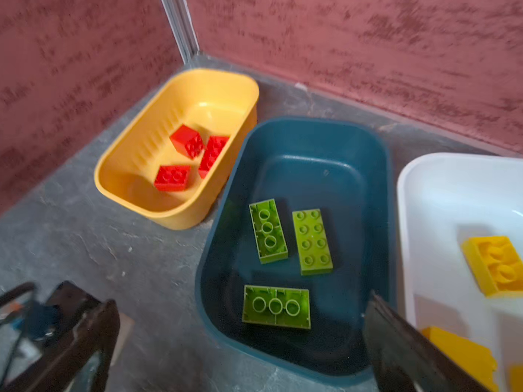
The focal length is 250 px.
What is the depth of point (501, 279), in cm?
22.3
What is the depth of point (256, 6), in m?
0.43
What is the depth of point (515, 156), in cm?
31.2
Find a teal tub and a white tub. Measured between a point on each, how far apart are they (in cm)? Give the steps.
Teal tub: at (310, 164), depth ≈ 34.8 cm
White tub: at (465, 194), depth ≈ 27.6 cm
Difference across the image ≈ 15.3 cm
Depth difference = 34.8 - 27.6 = 7.2 cm
Distance = √(difference across the image² + depth difference²) = √(15.3² + 7.2²) = 16.9 cm
